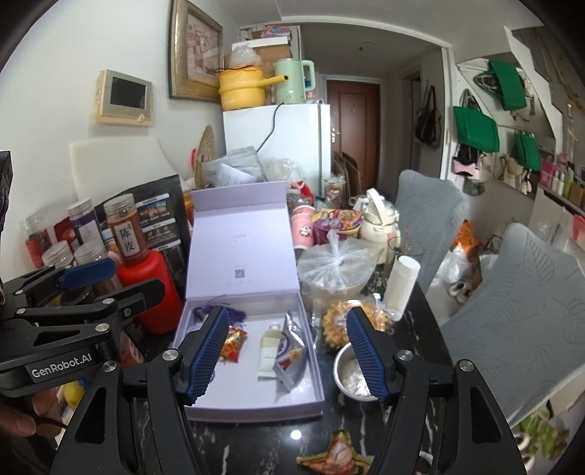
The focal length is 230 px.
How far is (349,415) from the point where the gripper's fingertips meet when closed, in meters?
0.252

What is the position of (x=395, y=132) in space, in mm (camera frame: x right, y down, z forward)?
(1585, -1729, 2718)

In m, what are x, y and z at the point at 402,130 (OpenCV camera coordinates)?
(1.574, -1.633, 2.480)

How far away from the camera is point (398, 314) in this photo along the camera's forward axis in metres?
0.392

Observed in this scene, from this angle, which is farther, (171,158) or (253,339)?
(171,158)

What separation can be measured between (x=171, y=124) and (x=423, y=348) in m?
0.985

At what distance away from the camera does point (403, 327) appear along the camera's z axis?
1.257 ft

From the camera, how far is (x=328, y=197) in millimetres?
852

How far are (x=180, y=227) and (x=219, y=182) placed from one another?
238mm

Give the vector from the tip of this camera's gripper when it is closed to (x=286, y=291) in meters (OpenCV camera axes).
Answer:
(-0.004, 0.041, 0.285)

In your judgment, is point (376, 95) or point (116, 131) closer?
point (116, 131)

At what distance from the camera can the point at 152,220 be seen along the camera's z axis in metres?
0.406

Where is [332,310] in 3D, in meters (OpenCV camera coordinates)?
(0.080, 0.107, 0.384)

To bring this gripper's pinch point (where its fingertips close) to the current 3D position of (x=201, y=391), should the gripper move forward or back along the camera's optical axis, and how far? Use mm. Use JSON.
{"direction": "back", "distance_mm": 59}

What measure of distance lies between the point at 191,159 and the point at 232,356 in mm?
799

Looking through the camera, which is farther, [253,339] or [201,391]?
[253,339]

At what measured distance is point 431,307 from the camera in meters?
1.345

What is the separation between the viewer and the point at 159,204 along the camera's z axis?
407 mm

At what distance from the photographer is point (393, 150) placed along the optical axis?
2.927 m

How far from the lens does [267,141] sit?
953 mm

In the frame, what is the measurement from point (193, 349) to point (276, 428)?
264mm

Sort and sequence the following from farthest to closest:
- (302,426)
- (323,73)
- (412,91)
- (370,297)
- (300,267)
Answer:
(323,73), (412,91), (300,267), (370,297), (302,426)

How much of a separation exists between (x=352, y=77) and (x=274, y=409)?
4056mm

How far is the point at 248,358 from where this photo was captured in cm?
34.8

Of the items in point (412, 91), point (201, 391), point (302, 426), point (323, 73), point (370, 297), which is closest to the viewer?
point (201, 391)

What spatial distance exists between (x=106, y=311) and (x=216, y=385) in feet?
0.941

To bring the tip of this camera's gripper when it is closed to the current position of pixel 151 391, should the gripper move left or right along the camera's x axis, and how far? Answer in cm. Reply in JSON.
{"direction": "left", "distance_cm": 4.7}
